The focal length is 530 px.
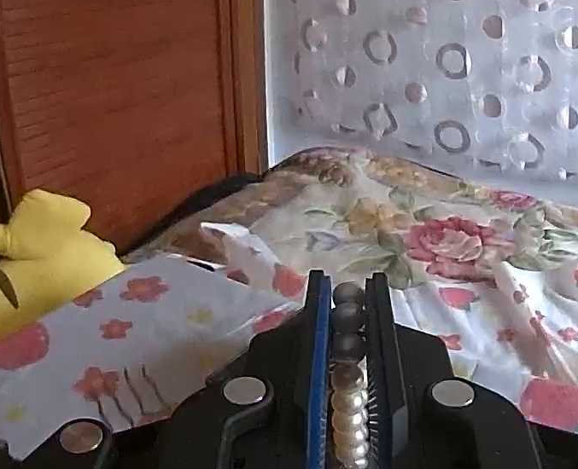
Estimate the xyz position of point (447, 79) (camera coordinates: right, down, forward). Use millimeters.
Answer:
(645, -626, 2008)

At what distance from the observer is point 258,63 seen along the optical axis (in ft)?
7.757

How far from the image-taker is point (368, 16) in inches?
81.45

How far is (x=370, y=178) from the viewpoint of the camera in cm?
142.9

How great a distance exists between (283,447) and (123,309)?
19.89 inches

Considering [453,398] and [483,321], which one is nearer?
[453,398]

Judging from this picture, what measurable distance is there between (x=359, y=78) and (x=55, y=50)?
60.74 inches

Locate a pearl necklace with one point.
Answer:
(341, 443)

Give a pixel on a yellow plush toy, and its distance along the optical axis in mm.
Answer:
[18, 273], 771 mm

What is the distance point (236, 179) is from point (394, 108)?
3.288ft

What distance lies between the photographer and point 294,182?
4.691 feet

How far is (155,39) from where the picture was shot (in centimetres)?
115.9

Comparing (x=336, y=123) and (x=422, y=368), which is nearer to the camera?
(x=422, y=368)

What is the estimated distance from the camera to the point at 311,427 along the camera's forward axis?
8.2 centimetres

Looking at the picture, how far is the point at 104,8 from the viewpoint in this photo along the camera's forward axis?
100.3 centimetres

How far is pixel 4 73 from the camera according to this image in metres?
0.843

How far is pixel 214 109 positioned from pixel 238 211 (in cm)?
33.0

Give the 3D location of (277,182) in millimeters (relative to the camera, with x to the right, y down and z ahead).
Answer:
(-33, -143, 1443)

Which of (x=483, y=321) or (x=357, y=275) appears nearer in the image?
(x=483, y=321)
